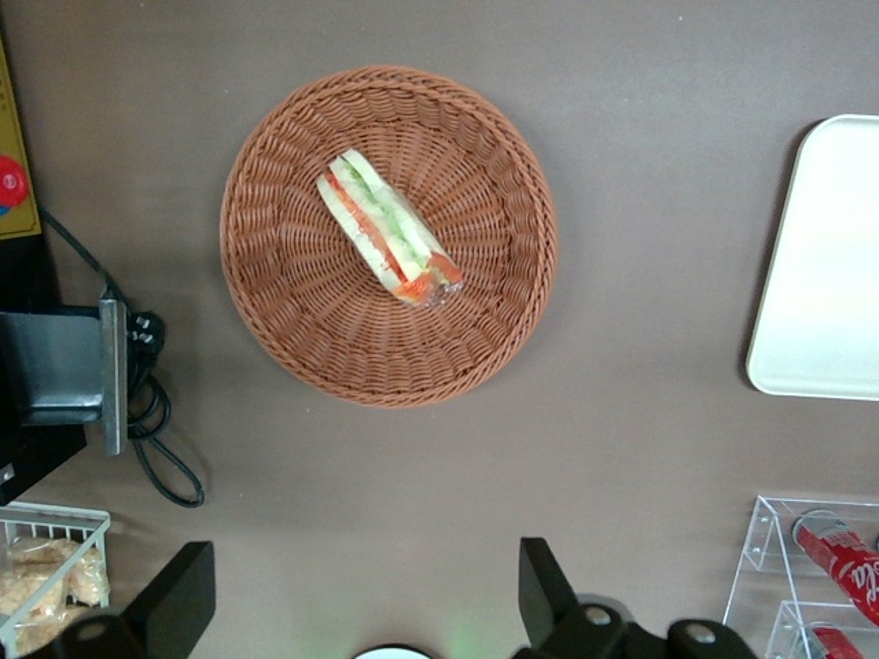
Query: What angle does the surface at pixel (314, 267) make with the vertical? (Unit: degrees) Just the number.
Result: 84
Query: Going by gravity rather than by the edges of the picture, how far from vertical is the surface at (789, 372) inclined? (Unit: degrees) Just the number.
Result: 90
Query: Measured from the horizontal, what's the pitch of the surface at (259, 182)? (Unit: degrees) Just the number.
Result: 60
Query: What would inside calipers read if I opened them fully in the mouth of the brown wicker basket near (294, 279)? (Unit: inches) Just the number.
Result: 10.8
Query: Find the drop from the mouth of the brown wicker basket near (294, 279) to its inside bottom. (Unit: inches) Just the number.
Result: 1.7
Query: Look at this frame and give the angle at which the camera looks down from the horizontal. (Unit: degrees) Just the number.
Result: 74
